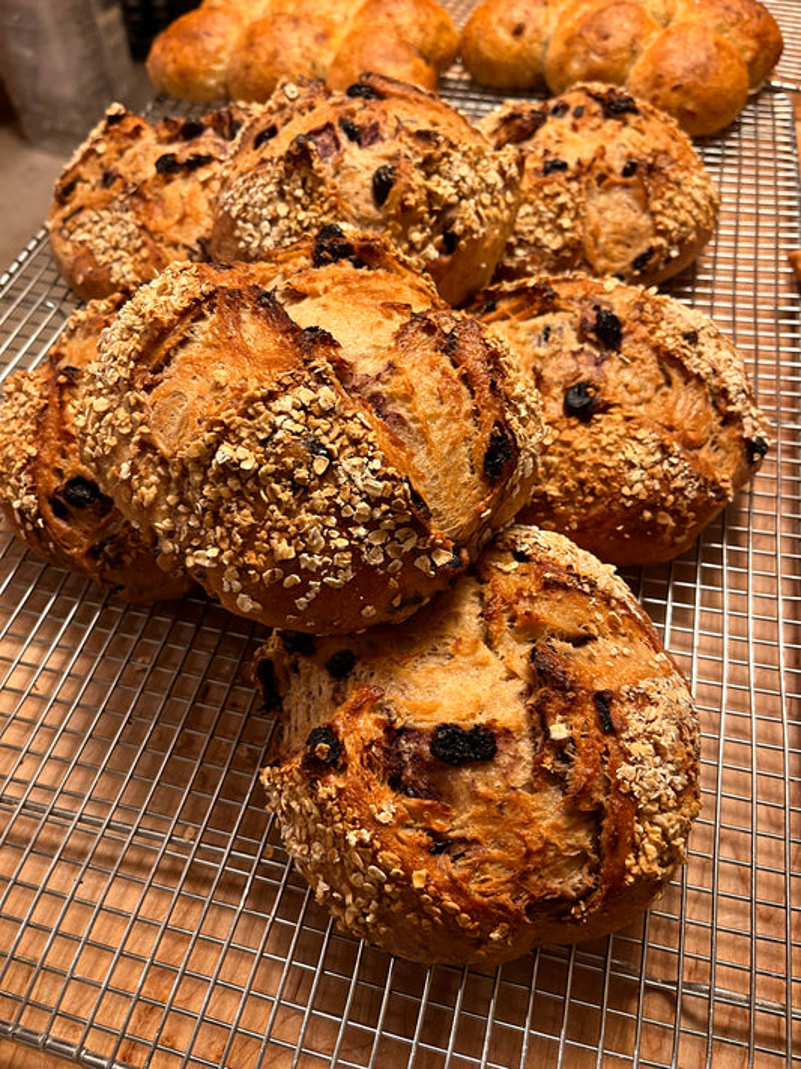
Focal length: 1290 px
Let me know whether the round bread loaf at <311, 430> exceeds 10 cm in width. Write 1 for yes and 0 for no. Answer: 1
